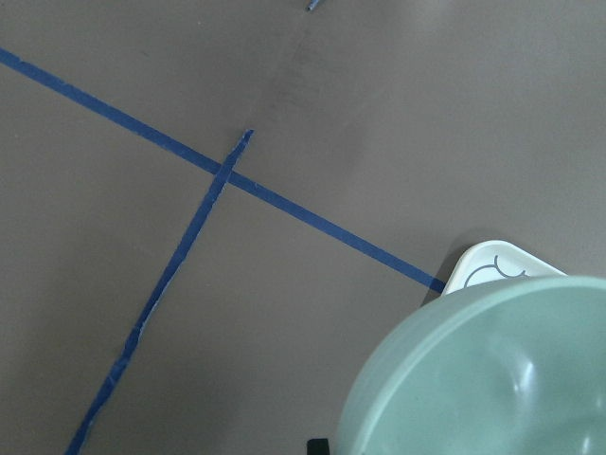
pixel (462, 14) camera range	0.368 m
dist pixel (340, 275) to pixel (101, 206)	0.192 m
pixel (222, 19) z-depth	0.340 m
